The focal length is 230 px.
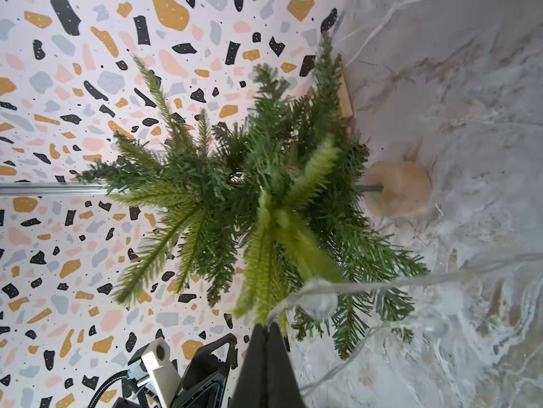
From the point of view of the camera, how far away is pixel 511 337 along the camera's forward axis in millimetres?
242

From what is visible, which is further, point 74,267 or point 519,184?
point 74,267

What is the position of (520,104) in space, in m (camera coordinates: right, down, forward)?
(0.241, -0.089, 0.230)

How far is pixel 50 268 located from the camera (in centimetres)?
71.1

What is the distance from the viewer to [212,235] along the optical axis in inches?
8.31

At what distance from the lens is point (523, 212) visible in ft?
0.757

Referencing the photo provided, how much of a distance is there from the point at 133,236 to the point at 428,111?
35.13 inches

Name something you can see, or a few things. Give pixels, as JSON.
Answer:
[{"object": "string lights", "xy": [320, 302]}]

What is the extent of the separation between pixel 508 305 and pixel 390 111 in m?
0.268

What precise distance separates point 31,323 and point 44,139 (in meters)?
0.492

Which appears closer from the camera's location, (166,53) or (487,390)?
(487,390)

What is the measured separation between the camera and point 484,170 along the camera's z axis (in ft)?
0.849

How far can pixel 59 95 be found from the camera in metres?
0.536

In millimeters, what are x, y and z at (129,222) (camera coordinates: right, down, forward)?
(-516, 62, 829)

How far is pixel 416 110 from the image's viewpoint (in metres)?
0.327

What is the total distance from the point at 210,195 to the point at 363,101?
0.345 meters

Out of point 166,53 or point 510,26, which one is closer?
point 510,26

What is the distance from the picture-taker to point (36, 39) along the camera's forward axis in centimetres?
43.7
